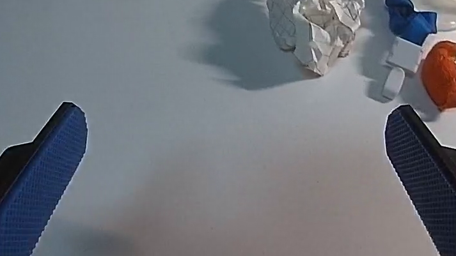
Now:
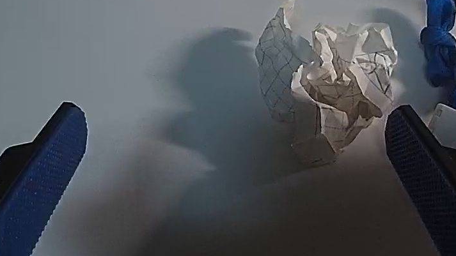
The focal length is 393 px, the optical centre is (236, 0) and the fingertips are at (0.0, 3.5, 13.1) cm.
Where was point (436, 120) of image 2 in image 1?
[393, 51]
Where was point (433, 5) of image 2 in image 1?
out of view
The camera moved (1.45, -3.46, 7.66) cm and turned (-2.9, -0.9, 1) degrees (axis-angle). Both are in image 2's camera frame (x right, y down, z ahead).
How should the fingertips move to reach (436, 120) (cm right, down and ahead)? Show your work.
Match in image 1: (393, 51)
Lens distortion: too large to triangulate
Estimated depth: about 14.3 cm
Right of the camera: about 8.3 cm
Down from the camera: about 5.0 cm
Offset = (right, down, depth) - fingertips = (8.3, 5.0, 14.3) - (0.0, 3.5, 13.1) = (8.3, 1.5, 1.2) cm
Between the fingers? no
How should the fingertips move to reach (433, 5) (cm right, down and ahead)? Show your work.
Match in image 1: out of view, so can't triangulate
Estimated depth: about 18.4 cm
Right of the camera: about 10.1 cm
Down from the camera: about 0.3 cm
Offset = (right, down, depth) - fingertips = (10.1, 0.3, 18.4) - (0.0, 3.5, 13.1) = (10.1, -3.2, 5.3) cm
Between the fingers? no
